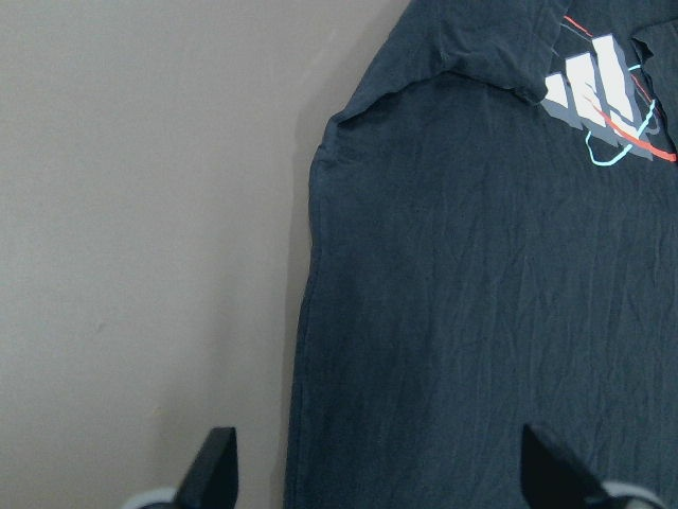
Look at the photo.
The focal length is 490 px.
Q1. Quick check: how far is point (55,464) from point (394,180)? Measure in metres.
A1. 0.236 m

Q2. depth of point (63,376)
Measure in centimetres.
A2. 21.3 cm

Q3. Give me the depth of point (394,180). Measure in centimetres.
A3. 31.9 cm

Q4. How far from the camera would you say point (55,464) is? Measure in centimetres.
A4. 20.6 cm

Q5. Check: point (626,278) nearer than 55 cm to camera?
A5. yes

